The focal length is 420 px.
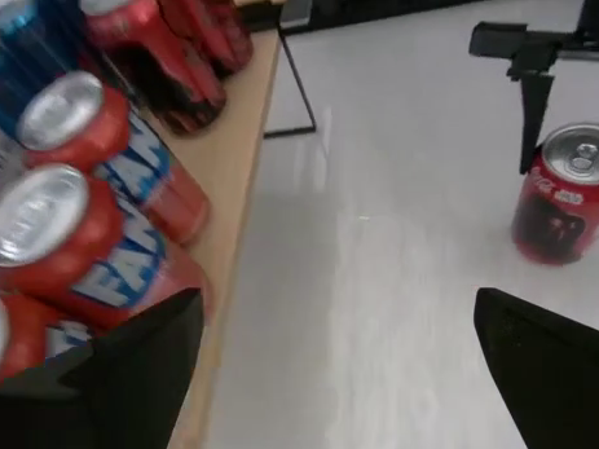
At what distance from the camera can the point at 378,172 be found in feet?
1.57

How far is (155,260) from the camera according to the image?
216 millimetres

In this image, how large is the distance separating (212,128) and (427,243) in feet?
0.76

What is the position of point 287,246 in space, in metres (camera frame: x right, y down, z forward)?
(-0.013, 0.024, 0.463)

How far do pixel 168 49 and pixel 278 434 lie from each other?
325 millimetres

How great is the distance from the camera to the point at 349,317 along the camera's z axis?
1.312 ft

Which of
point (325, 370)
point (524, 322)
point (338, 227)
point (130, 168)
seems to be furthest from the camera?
point (338, 227)

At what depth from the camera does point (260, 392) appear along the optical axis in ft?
1.27

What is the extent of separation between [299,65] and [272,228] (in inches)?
10.83

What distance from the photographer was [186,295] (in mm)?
98

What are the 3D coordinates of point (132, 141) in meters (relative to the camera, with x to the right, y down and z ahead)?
(-0.093, -0.046, 0.233)

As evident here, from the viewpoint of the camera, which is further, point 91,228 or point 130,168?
point 130,168

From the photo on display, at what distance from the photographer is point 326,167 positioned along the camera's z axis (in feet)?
1.65

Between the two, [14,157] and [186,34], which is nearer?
[14,157]

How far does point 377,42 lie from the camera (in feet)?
1.95

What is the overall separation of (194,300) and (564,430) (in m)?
0.08

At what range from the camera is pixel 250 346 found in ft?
1.36

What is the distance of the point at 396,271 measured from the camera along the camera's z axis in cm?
41.1

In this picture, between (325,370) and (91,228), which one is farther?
(325,370)

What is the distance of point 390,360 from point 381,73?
0.38 metres

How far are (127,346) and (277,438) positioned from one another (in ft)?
1.10

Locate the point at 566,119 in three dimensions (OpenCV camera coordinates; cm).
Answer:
(28.3, -11.1, 44.5)

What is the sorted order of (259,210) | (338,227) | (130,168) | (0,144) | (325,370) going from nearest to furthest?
(130,168) → (0,144) → (325,370) → (338,227) → (259,210)
